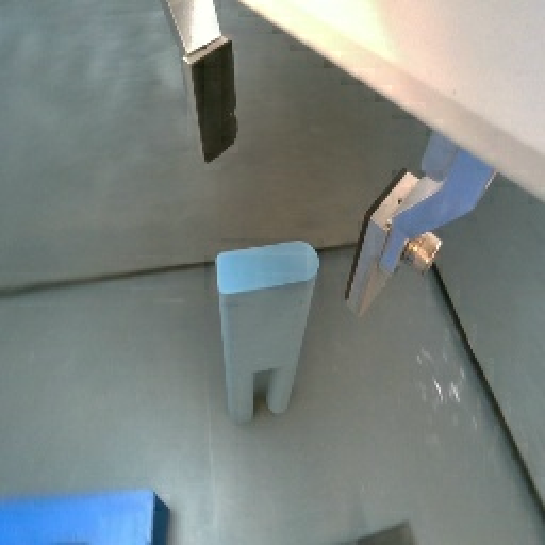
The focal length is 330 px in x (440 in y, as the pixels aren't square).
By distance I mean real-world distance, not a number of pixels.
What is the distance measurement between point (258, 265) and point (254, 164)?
185 millimetres

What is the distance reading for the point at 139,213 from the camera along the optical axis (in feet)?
1.075

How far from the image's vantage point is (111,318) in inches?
12.60

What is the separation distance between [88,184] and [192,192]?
0.098 m

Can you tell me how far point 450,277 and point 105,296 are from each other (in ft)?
1.154

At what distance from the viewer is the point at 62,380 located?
290 millimetres

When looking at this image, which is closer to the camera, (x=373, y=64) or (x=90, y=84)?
(x=373, y=64)

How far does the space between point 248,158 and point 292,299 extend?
18.9 cm

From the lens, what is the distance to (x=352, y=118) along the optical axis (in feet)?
1.120

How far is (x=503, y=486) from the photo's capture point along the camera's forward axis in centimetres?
26.8

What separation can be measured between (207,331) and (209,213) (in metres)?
0.089

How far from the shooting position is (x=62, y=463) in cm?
26.0

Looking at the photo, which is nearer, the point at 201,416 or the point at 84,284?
the point at 201,416

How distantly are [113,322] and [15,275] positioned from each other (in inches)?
4.07

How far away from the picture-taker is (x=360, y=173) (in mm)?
353

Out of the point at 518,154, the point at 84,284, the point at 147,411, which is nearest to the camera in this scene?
the point at 518,154

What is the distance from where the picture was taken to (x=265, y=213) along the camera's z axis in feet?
1.135

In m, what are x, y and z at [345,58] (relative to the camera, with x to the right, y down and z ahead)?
(0.019, -0.039, 0.080)

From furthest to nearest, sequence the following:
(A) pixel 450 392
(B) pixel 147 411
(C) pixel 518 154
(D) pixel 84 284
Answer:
(D) pixel 84 284, (A) pixel 450 392, (B) pixel 147 411, (C) pixel 518 154

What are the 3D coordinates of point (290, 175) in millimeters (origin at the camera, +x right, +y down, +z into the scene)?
(25, -75, 343)

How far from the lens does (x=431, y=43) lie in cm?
6.8

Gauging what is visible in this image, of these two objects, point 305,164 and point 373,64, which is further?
point 305,164

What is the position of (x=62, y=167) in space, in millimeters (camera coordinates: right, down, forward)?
(-191, -74, 310)
